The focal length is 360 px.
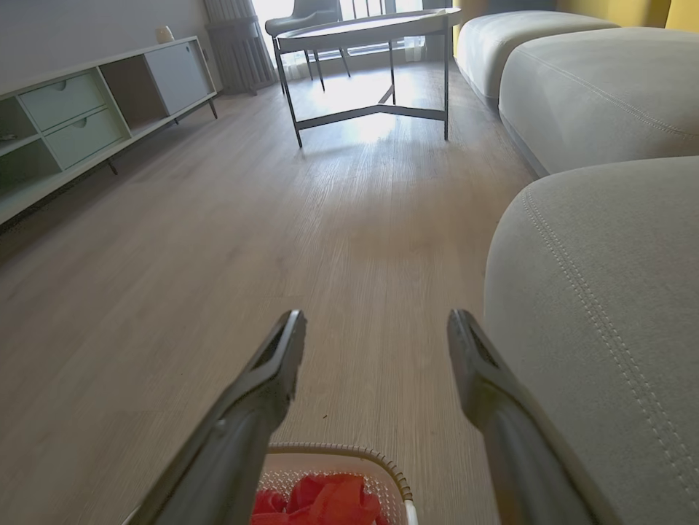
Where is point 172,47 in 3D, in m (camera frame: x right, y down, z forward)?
(-1.003, -1.223, 2.078)

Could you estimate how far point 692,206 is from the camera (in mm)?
299

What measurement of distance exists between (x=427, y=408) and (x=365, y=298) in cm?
29.9

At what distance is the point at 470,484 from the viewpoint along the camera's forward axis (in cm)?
47.2

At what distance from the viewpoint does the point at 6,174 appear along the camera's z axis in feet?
4.878

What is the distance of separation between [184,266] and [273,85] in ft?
8.649

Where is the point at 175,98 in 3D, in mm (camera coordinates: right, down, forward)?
(-977, -923, 2070)

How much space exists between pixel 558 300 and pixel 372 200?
90.9cm

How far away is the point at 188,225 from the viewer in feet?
4.225

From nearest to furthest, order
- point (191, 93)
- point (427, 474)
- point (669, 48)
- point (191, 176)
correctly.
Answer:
point (427, 474), point (669, 48), point (191, 176), point (191, 93)

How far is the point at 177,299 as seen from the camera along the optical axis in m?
0.954

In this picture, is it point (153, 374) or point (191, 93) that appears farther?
point (191, 93)

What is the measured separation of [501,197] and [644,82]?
0.469m

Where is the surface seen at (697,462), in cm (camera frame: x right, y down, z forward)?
(19.1, 11.0, 17.8)

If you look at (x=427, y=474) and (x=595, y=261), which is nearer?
(x=595, y=261)

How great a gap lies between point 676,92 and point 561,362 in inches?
21.92

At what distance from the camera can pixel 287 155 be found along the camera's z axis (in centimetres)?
168.5

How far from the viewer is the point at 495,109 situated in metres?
1.599

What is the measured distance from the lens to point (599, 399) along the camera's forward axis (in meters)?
0.242

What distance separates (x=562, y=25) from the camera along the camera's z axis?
1.319m

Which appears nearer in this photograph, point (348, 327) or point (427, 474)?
point (427, 474)

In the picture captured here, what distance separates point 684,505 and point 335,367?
544 millimetres

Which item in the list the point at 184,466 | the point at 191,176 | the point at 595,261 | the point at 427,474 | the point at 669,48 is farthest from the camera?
the point at 191,176
